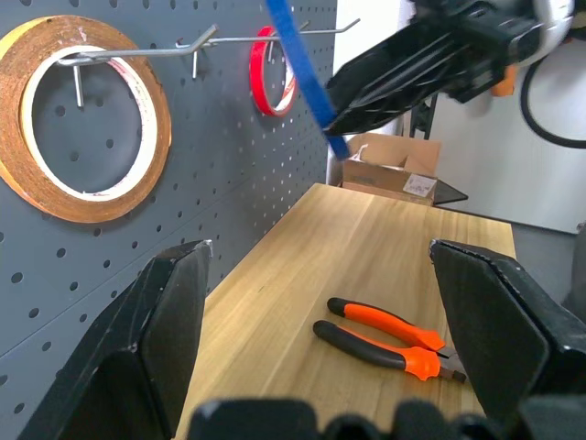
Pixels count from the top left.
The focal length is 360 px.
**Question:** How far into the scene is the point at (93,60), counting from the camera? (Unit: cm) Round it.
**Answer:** approx. 17 centimeters

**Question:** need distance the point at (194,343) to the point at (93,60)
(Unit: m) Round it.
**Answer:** approx. 0.16 meters

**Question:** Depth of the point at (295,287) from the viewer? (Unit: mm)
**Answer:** approx. 373 millimeters

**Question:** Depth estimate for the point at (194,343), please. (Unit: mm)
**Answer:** approx. 87 millimeters

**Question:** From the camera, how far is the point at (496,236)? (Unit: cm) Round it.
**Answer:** approx. 47 centimeters

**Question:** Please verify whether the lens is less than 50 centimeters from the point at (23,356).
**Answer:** yes

